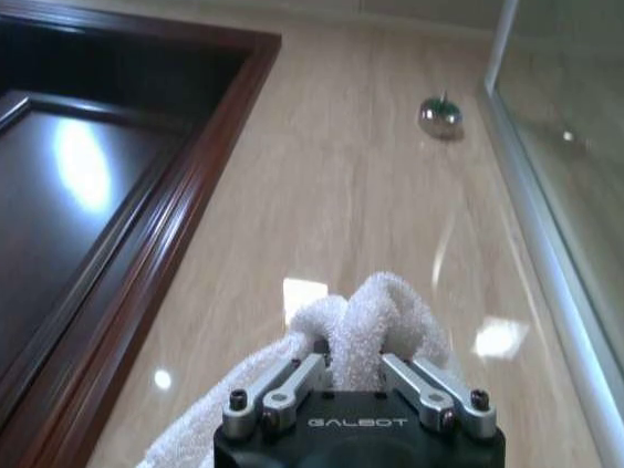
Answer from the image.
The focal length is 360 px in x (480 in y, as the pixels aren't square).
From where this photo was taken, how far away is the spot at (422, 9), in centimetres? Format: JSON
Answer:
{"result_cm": 108.5}
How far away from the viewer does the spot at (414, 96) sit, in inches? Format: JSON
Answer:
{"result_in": 33.3}
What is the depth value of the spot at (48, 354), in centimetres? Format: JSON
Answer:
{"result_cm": 52.8}
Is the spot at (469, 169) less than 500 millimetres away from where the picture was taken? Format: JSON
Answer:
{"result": false}
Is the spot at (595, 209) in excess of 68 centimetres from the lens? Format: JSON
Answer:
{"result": false}
